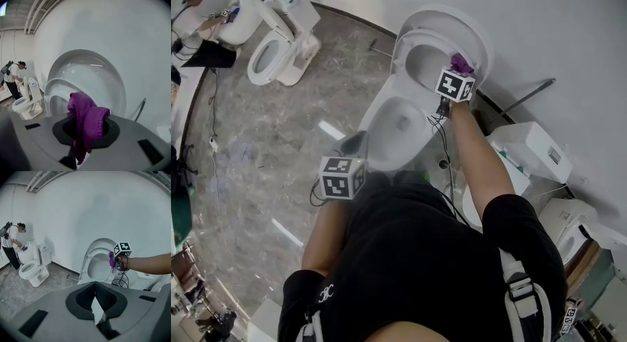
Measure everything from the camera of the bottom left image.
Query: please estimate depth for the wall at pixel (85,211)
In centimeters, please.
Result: 63.5 cm
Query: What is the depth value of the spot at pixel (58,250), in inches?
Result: 46.6 in
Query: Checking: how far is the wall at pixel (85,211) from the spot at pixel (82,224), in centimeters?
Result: 21.9 cm
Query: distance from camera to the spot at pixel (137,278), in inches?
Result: 15.5 in
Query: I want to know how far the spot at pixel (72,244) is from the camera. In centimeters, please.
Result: 95.8 cm
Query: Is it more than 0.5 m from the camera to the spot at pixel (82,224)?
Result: yes
